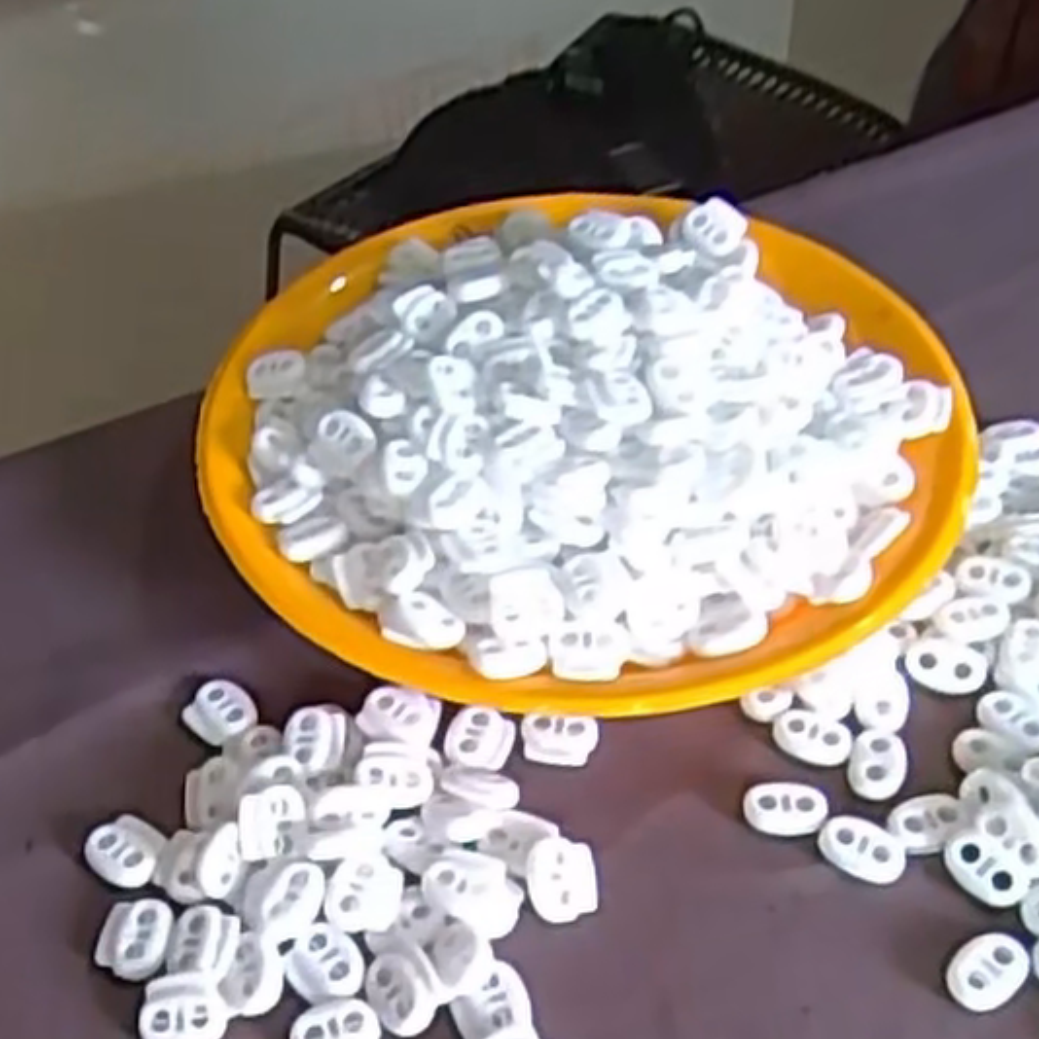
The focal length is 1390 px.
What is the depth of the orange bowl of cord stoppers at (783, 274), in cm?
45.0
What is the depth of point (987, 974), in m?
0.349
